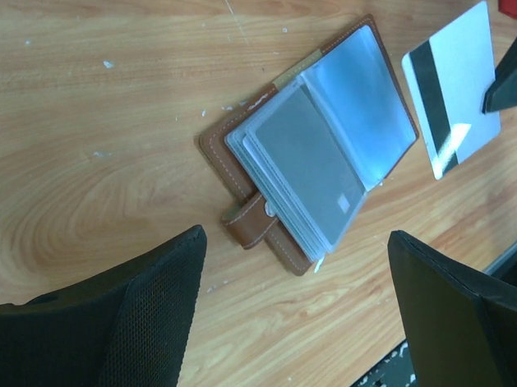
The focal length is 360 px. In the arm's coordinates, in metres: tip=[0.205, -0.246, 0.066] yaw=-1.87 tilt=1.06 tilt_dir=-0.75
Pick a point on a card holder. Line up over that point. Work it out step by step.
Card holder: at (253, 224)
Where the gripper would land: (241, 229)
Error right in the picture ≈ 0.007 m
Error up in the picture ≈ 0.002 m
Picture right, in the arm's axes = (cos(yaw), sin(yaw)) = (cos(-1.87), sin(-1.87)) = (-0.295, -0.956)
Picture up, in the arm's axes = (-sin(yaw), cos(yaw)) = (0.956, -0.295)
Move = error right × picture right + error up × picture up = 0.007 × (-0.295, -0.956) + 0.002 × (0.956, -0.295) = (0.000, -0.007) m
Target = tip + move = (0.205, -0.246) + (0.000, -0.007) = (0.205, -0.253) m
Distance to move = √(0.000² + (-0.007)²) = 0.007 m
Lined up to begin with (within 0.02 m)? 0.007 < 0.02, so yes
